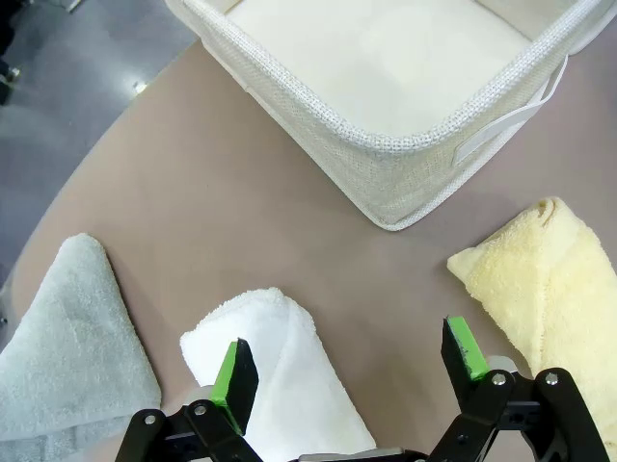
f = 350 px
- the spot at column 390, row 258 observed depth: 23.9 cm.
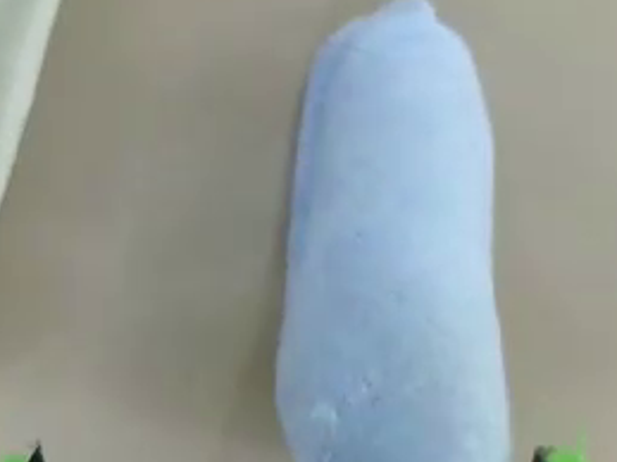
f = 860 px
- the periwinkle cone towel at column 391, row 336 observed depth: 23.2 cm.
